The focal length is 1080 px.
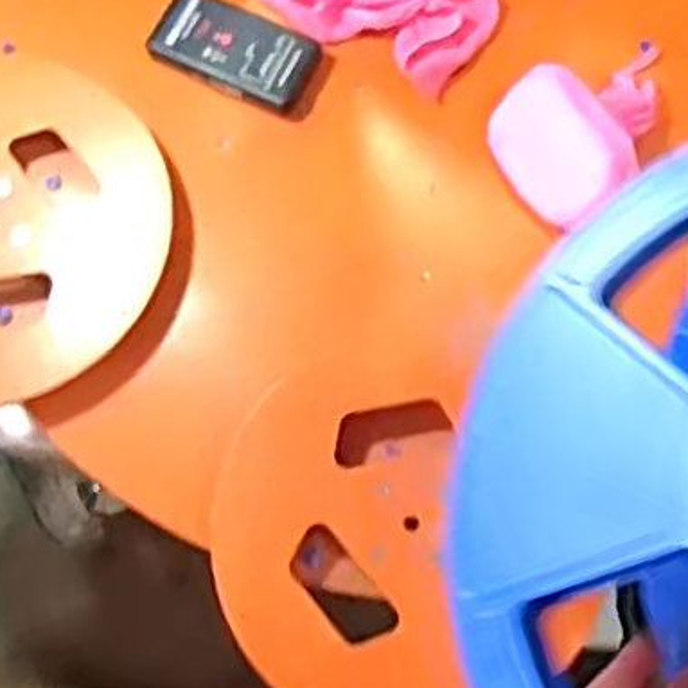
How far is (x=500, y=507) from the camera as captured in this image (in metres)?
0.495

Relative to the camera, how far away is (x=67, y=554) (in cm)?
130.8

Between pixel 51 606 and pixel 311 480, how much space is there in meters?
0.636

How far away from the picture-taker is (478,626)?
477 mm

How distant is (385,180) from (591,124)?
180 millimetres

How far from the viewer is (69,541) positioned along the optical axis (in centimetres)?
126.9

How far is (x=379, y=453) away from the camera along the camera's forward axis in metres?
0.793

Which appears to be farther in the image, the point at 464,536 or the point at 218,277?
the point at 218,277

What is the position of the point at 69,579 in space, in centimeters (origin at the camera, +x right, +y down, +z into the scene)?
(-31.8, 27.1, 131.1)

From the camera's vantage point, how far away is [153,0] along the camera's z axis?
87.5 centimetres

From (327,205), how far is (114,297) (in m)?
0.179

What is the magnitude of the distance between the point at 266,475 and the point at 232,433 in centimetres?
4.0

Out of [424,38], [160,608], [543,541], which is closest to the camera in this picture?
[543,541]

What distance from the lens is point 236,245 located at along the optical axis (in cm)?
83.1

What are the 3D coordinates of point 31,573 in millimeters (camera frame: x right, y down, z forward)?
(-357, 260, 1293)

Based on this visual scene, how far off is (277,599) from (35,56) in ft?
1.542

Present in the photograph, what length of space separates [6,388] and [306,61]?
13.38 inches

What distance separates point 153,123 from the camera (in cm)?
84.2

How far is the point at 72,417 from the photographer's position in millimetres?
800

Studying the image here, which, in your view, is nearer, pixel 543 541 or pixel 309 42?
pixel 543 541

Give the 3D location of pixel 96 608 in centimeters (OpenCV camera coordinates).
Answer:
(-28.9, 30.6, 132.1)

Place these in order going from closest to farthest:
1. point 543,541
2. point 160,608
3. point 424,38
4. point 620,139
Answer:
point 543,541
point 620,139
point 424,38
point 160,608

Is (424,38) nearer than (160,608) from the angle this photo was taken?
Yes
